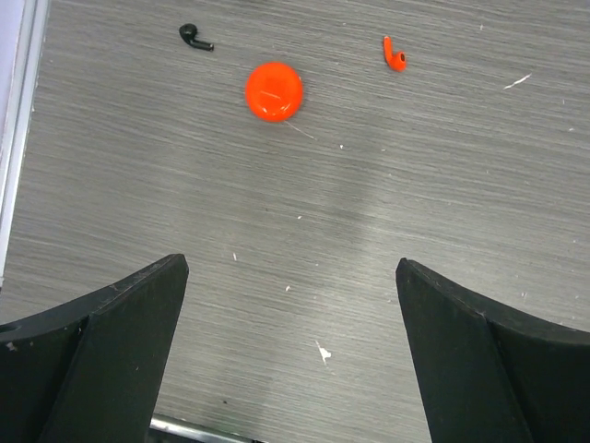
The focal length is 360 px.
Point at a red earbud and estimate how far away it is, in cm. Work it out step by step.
Pixel: (396, 64)
Edges: (382, 44), (404, 69)
Apparent span = √((404 − 382)² + (69 − 44)²) = 33 px
True span ≈ 2.9 cm
Depth = focal length × true span / apparent span = 360 × 2.9 / 33 = 31.6 cm
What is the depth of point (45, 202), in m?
0.340
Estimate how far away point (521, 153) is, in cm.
31.0
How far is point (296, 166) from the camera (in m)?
0.323
